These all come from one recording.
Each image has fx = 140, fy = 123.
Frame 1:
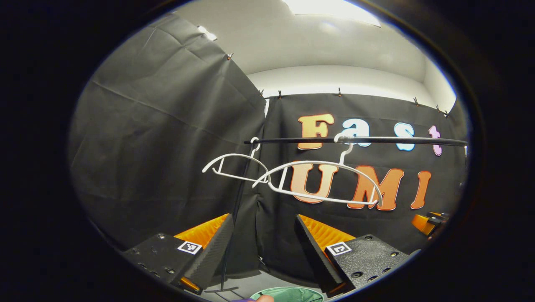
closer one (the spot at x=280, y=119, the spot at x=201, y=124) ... the spot at x=201, y=124
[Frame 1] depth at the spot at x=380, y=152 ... 0.604 m
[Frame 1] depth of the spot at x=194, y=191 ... 0.543 m
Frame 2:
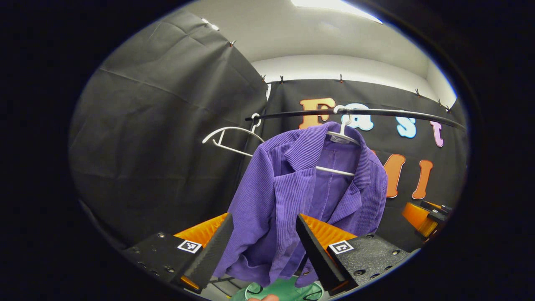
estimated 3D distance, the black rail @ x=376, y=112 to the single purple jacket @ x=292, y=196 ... 0.304 m
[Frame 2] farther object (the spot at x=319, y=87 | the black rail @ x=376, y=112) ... the spot at x=319, y=87
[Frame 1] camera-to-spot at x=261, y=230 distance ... 0.864 m
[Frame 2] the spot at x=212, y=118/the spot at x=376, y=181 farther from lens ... the spot at x=212, y=118
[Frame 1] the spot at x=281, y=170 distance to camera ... 0.967 m
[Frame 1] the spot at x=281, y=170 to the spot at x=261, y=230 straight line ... 0.547 m
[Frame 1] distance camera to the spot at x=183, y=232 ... 0.436 m
